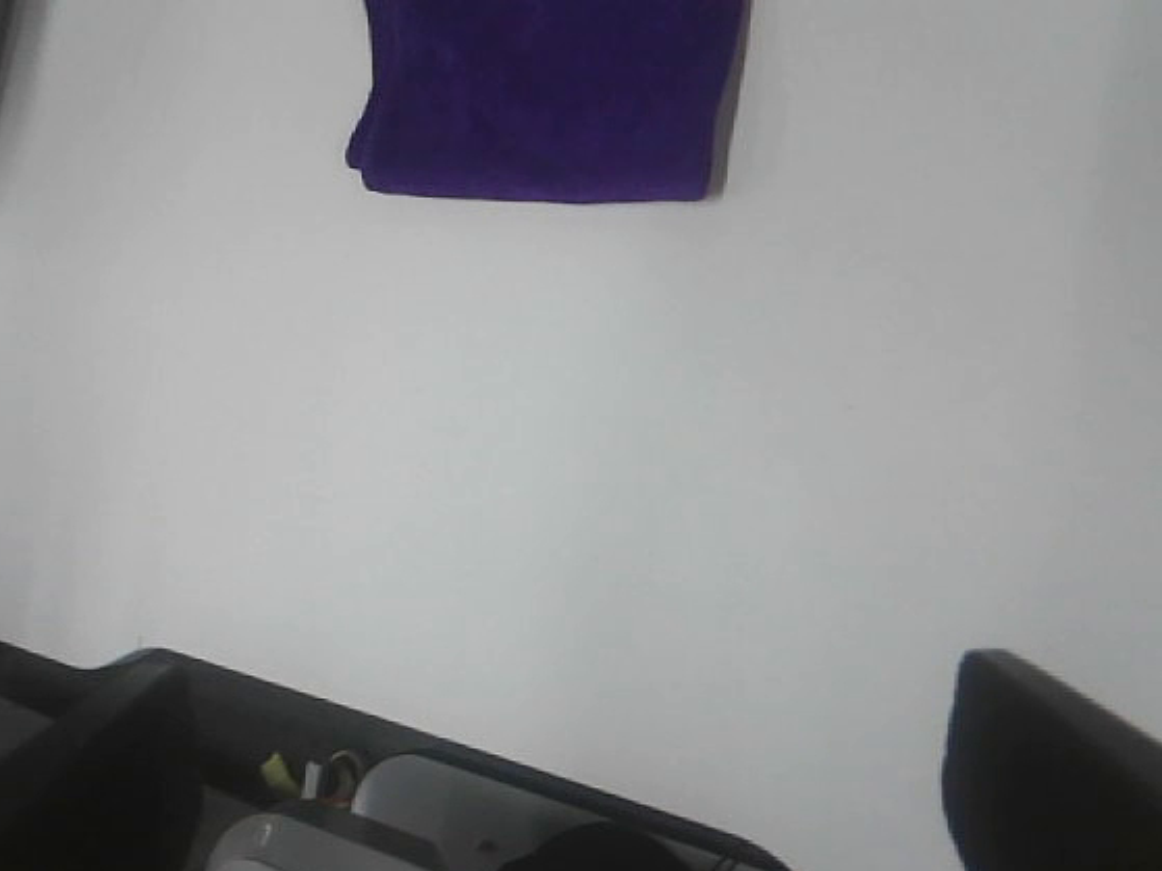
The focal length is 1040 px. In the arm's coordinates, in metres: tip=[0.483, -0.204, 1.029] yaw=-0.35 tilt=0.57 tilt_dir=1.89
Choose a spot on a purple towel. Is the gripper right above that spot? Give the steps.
Purple towel: pixel (504, 98)
Going straight down, the gripper lands at: (836, 601)
Gap right in the image ≈ -0.136 m
Gap up in the image ≈ 0.213 m
Image right, in the arm's axes = (cos(yaw), sin(yaw)) = (cos(-0.35), sin(-0.35)) = (0.939, -0.343)
Image up, in the arm's axes = (-sin(yaw), cos(yaw)) = (0.343, 0.939)
Move = gap right × image right + gap up × image up = -0.136 × (0.939, -0.343) + 0.213 × (0.343, 0.939) = (-0.055, 0.247) m
New position = tip + move = (0.483, -0.204) + (-0.055, 0.247) = (0.428, 0.043) m
Distance to move = √((-0.055)² + 0.247²) = 0.253 m
Lined up (within 0.02 m)? 0.253 ≥ 0.02, so no
